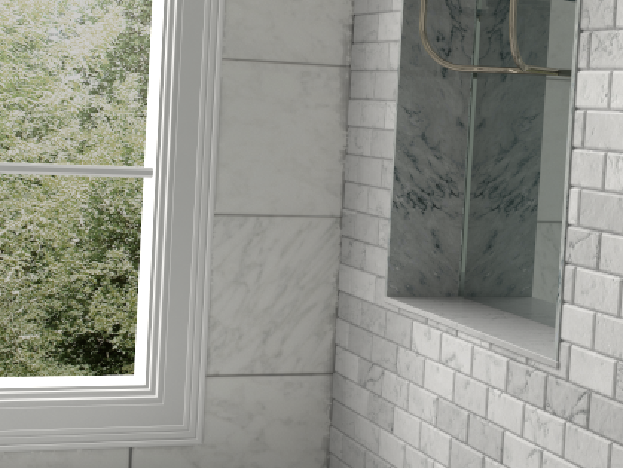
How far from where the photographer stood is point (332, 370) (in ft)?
10.7

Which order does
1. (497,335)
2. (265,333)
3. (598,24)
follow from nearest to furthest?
(598,24), (497,335), (265,333)

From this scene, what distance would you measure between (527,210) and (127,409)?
103cm

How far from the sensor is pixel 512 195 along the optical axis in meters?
2.84

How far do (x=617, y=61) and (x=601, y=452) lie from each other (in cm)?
64

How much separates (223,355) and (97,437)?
35 centimetres

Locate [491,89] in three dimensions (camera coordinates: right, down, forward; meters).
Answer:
(0.40, -0.32, 2.92)

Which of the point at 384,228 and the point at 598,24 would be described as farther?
the point at 384,228

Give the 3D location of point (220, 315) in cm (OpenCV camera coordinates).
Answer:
(-22, 19, 313)

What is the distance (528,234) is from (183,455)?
988mm

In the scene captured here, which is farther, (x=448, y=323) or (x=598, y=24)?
(x=448, y=323)

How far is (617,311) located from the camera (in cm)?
218

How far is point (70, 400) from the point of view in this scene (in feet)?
9.91

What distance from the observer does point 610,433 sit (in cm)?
219

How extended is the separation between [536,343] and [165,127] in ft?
3.37

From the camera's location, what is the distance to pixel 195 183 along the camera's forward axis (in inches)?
121

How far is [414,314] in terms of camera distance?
286 centimetres

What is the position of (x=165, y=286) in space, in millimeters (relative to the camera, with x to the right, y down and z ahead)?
(-341, 121, 3073)

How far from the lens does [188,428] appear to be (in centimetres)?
313

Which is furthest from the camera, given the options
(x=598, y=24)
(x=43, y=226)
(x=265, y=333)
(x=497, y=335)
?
(x=43, y=226)

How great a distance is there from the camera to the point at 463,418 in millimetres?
2652

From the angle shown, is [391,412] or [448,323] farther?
[391,412]

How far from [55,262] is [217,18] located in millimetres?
5299
